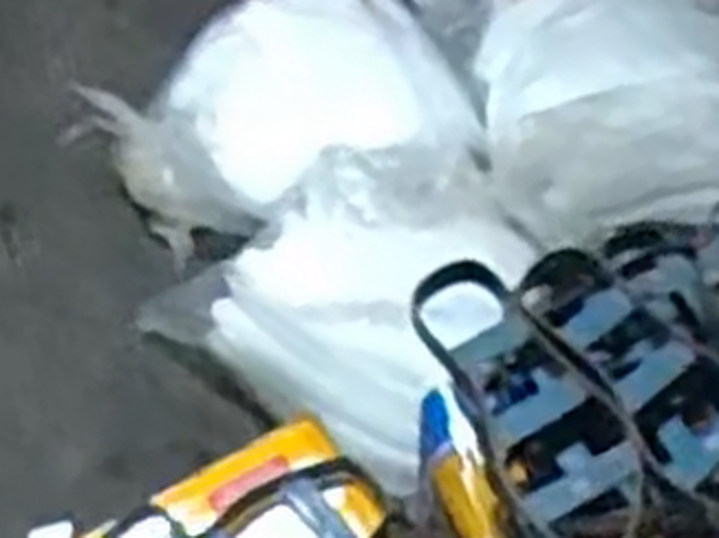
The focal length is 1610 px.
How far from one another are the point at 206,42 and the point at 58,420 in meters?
0.408

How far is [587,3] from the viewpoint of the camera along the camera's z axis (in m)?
1.522

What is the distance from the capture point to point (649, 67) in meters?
1.460

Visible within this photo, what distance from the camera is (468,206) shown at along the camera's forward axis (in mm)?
1439

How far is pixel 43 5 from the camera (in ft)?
6.305

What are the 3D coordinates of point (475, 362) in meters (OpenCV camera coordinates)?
(0.081, 0.065, 1.118)

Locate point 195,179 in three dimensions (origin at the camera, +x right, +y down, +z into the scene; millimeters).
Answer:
(-164, -89, 1626)

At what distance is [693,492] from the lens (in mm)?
1017

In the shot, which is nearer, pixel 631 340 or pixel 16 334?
pixel 631 340

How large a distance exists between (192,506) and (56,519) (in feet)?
0.883

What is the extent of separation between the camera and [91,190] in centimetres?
164.6

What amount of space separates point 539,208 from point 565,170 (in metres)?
0.052

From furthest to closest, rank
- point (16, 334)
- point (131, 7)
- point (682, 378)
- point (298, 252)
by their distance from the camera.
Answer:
1. point (131, 7)
2. point (16, 334)
3. point (298, 252)
4. point (682, 378)

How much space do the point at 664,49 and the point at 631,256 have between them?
1.267ft

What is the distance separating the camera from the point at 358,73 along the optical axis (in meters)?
1.674

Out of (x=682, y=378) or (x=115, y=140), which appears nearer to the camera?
(x=682, y=378)

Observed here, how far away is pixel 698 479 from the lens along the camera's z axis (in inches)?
40.99

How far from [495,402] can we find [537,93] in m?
0.440

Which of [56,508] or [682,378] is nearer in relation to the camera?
[682,378]

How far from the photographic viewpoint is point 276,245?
1.470 meters

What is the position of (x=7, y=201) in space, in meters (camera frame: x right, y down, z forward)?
(-0.360, -0.069, 1.668)

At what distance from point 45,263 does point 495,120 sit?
47.8 cm

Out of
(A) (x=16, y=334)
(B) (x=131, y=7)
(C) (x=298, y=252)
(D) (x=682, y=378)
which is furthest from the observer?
(B) (x=131, y=7)
